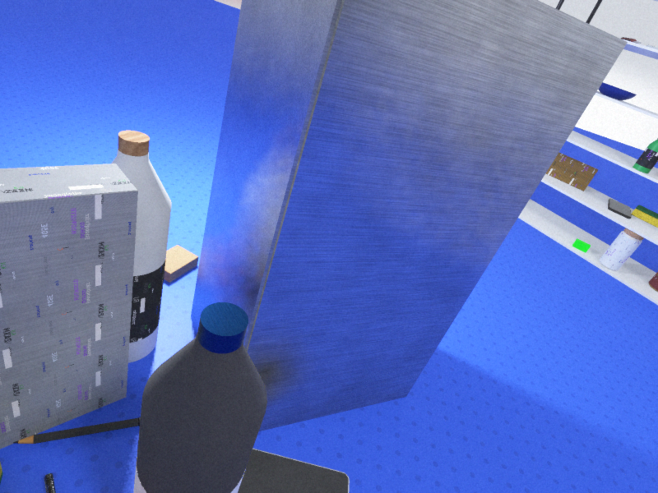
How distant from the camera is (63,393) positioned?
0.453 metres

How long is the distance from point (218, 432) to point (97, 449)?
0.295 metres

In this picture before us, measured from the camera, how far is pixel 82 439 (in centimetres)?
47.2

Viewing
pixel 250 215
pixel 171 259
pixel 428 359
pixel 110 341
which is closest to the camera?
pixel 250 215

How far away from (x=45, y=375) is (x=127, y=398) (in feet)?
0.413

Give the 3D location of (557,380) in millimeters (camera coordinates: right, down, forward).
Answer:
(447, 264, 811)

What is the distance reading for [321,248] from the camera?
387mm

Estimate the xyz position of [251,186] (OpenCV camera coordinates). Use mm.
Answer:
(-77, -60, 410)

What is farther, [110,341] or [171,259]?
[171,259]

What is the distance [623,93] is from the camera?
1.282 metres

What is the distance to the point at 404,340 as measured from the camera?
1.814 ft

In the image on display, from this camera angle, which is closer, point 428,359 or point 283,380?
point 283,380

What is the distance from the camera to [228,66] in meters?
2.134

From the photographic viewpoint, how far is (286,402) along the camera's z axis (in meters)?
0.526

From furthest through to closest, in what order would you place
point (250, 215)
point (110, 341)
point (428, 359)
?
1. point (428, 359)
2. point (110, 341)
3. point (250, 215)

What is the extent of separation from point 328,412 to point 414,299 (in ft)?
0.720

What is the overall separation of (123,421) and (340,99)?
0.446 metres

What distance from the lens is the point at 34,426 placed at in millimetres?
453

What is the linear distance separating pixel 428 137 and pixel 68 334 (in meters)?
0.393

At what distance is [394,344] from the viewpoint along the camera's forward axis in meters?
0.549

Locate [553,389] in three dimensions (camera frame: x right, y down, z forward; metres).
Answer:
(0.427, 0.273, 0.786)

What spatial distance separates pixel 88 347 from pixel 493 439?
0.586 m
